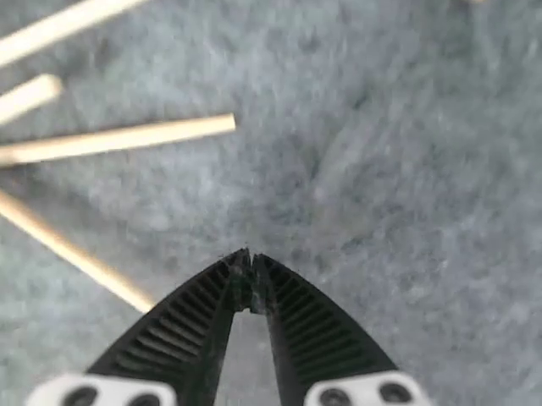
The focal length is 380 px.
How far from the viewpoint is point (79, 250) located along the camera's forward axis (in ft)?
0.371

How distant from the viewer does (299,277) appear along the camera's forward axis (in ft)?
0.367

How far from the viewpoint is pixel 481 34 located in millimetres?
106

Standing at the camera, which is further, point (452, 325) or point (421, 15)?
point (452, 325)

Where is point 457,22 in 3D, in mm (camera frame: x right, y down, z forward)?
(49, -50, 105)

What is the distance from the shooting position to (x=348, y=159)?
0.384ft

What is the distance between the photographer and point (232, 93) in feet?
0.368

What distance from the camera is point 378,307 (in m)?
0.132

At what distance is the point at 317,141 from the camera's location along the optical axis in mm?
116

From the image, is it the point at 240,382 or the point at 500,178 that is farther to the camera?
the point at 240,382

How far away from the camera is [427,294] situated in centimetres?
13.0

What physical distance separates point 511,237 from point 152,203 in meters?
0.117

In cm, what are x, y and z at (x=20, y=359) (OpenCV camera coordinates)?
(-9.4, 5.7, 13.9)

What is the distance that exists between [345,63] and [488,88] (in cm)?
4.2

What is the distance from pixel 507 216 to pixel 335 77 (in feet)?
0.232

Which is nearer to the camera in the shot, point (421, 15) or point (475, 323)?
point (421, 15)

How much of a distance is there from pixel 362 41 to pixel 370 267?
0.231 ft
